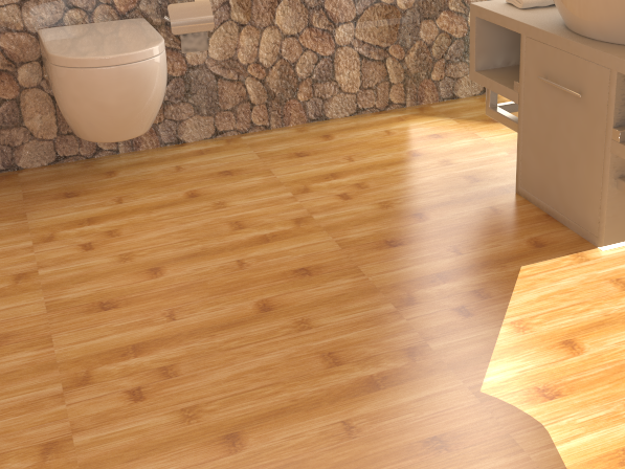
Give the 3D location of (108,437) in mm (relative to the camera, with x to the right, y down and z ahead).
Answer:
(-428, 426, 2005)

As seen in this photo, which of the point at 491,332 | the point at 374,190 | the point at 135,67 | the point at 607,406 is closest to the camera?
the point at 607,406

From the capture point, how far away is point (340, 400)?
6.77 feet

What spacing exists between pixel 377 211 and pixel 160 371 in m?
1.01

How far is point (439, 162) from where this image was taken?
131 inches

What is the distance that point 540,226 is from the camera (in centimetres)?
279

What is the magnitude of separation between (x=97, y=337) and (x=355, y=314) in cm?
65

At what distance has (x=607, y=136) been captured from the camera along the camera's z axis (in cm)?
249

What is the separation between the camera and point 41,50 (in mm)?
3255

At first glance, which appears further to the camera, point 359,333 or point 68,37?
point 68,37

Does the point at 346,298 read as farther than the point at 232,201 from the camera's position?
No

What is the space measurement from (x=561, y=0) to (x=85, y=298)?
61.4 inches

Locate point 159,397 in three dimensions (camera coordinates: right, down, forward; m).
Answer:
(-0.34, 0.36, 2.12)

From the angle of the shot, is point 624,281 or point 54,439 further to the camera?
point 624,281

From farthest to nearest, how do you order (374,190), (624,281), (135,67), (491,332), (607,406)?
1. (374,190)
2. (135,67)
3. (624,281)
4. (491,332)
5. (607,406)

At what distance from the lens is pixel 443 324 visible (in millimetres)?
2323

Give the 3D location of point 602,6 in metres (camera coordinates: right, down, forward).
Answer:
(0.78, -0.61, 2.43)

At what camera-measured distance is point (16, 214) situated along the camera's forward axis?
3.11m

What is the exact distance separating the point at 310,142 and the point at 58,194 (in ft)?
3.11

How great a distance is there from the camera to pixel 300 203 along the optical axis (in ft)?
10.0

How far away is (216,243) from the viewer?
2.82 meters

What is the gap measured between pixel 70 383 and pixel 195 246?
72 centimetres

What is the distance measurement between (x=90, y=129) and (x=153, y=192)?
0.98ft
